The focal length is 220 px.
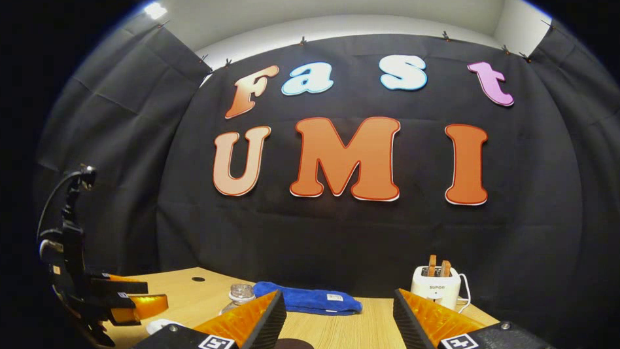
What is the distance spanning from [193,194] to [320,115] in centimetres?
51.0

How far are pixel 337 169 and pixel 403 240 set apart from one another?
0.783 ft

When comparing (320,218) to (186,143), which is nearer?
(320,218)

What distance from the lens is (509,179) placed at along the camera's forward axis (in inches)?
12.68

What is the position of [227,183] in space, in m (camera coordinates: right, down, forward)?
(-0.248, 0.022, 0.592)

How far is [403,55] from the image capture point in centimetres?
52.7

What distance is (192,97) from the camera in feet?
2.878

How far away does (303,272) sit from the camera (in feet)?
1.508

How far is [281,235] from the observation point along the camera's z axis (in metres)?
0.497

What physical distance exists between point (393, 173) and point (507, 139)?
343 mm

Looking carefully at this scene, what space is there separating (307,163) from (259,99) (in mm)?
345

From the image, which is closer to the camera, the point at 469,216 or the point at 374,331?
the point at 374,331

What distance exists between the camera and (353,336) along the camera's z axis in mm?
239

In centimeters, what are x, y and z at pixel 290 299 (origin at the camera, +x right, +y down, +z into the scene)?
(-5.4, 30.6, 37.7)

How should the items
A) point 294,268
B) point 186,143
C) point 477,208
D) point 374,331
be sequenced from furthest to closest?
point 186,143 → point 294,268 → point 477,208 → point 374,331

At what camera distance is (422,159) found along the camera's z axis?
0.417m

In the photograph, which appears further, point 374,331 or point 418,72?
point 418,72

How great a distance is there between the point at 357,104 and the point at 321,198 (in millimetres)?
294

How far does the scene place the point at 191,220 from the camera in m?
0.624

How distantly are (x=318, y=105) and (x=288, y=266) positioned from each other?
49.5cm

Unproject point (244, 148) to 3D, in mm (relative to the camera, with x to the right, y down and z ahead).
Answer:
(-198, -91, 606)

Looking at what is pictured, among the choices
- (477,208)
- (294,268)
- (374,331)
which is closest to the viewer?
(374,331)

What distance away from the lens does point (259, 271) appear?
0.499 metres
